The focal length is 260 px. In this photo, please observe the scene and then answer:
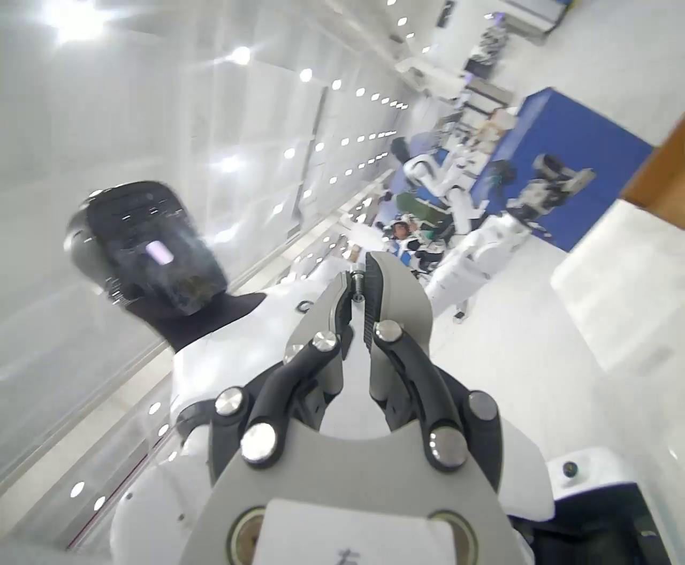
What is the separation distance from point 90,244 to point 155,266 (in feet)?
0.324

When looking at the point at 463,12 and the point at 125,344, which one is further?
the point at 463,12

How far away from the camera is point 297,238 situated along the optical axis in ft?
23.542

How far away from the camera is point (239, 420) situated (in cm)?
6.7

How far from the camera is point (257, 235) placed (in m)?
5.738

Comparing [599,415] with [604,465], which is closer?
[604,465]

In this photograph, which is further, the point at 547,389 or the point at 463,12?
the point at 463,12

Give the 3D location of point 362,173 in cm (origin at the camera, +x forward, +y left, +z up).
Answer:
(833.1, -34.2, 316.0)

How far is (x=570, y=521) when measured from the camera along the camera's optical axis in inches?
26.20

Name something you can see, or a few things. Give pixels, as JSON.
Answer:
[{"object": "small screw", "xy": [357, 287]}]

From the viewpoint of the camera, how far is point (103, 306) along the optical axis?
3.373 metres

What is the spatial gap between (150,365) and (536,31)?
32.106 feet

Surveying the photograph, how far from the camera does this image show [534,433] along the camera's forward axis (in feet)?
4.566

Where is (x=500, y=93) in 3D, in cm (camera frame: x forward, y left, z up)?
(503.3, -297.6, 356.6)

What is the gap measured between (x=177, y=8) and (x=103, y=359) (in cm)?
492.8

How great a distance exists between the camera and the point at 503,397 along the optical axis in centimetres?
177.5

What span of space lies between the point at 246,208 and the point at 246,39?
2719 millimetres

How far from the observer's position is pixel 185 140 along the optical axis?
347.2cm
